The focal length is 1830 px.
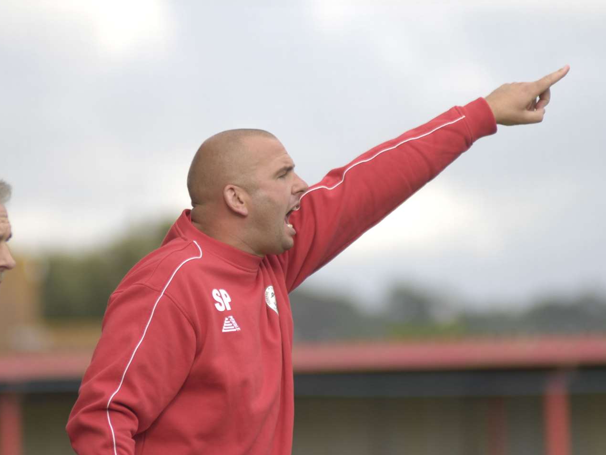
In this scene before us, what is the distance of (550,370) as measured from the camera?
2069 cm

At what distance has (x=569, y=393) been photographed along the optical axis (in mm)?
24251

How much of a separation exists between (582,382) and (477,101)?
56.2ft

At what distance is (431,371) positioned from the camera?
21326 millimetres

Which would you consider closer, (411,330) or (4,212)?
(4,212)

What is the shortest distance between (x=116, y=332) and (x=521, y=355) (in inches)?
618

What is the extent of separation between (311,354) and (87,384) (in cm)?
1697

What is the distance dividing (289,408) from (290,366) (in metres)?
0.13

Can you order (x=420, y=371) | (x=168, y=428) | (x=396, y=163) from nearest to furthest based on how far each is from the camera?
(x=168, y=428)
(x=396, y=163)
(x=420, y=371)

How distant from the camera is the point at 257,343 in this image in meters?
4.98

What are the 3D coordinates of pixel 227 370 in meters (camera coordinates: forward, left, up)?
(4.74, 0.19, -0.37)

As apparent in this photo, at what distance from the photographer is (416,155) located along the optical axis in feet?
19.1

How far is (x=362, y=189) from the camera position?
580cm

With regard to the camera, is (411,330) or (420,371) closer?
(420,371)

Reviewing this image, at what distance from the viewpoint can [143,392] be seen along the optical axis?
4557 mm

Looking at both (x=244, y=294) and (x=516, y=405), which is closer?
(x=244, y=294)

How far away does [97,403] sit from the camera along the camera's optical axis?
4458 millimetres

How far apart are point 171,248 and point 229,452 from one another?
65cm

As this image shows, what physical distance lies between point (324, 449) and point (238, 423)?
19556 mm

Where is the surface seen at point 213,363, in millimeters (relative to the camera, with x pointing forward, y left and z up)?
(4716, 231, -352)

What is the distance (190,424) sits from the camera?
4.74 meters

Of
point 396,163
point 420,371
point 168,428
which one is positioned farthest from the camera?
point 420,371

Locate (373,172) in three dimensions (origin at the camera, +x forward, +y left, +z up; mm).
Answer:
(5828, -226, 176)
